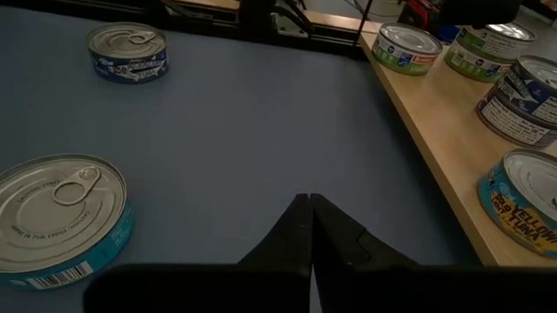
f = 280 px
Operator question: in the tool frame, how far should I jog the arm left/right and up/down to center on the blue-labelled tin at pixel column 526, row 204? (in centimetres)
16.4 cm to the right and 4.5 cm down
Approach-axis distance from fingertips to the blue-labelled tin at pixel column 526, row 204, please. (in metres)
~0.078 m
